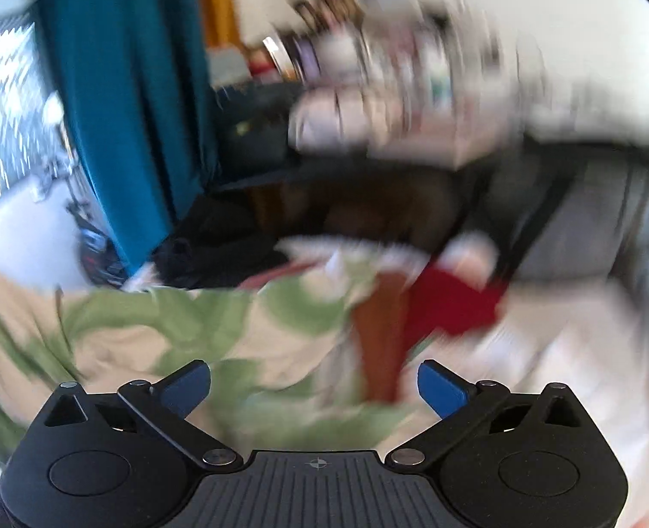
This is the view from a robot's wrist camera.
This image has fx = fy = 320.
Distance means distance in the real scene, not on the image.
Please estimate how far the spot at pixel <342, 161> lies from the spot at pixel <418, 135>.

My estimate is 162 mm.

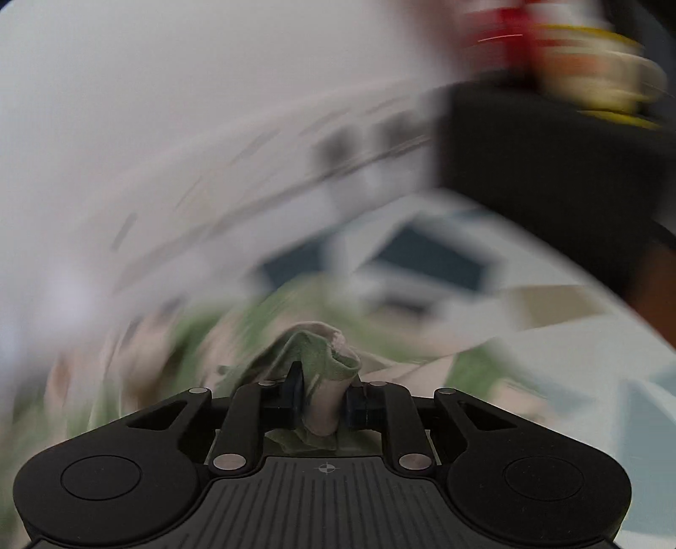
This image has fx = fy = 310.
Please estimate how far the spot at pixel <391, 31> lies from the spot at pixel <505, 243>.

My estimate is 296 mm.

